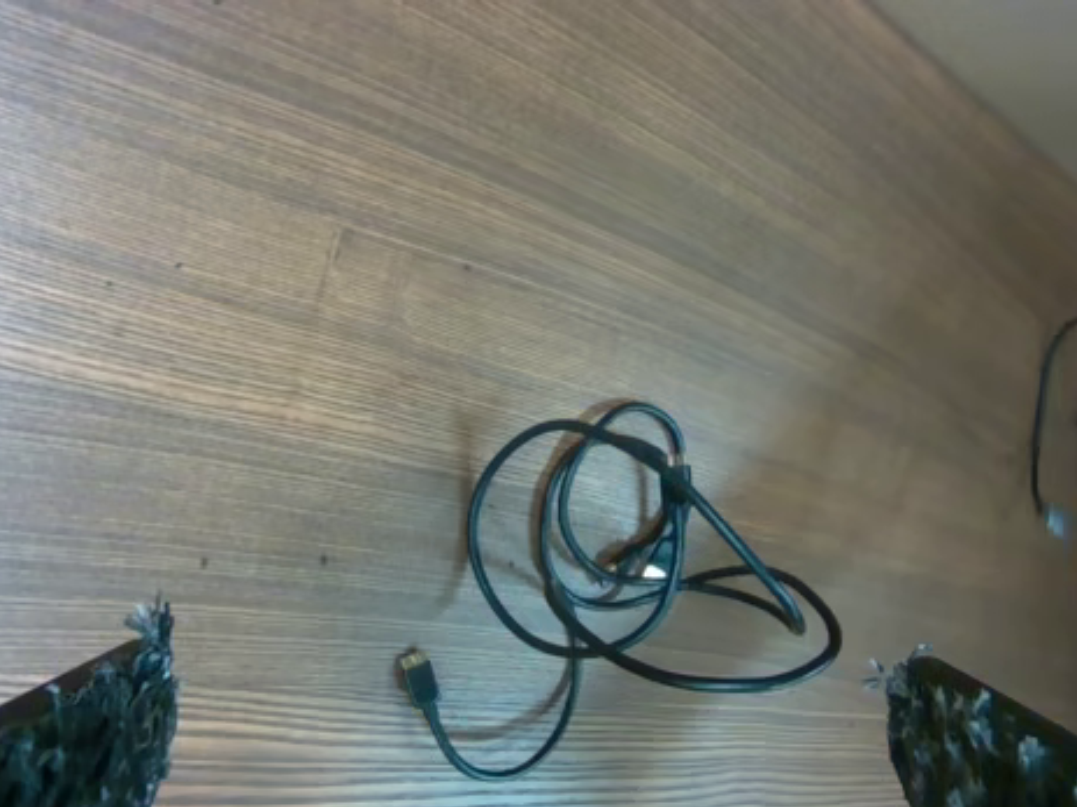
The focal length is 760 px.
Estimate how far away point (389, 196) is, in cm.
36.3
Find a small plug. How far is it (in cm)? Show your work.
Location: (419, 677)
Opposite edges: (407, 653), (432, 703)
Size in the image = sqrt((432 - 407)^2 + (703 - 653)^2) = 56 px
Actual size: about 3.0 cm
Distance = focal length * actual size / size in the image = 760 * 3.0 / 56 = 40.7 cm
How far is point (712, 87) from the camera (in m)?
0.461
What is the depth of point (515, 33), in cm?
39.0
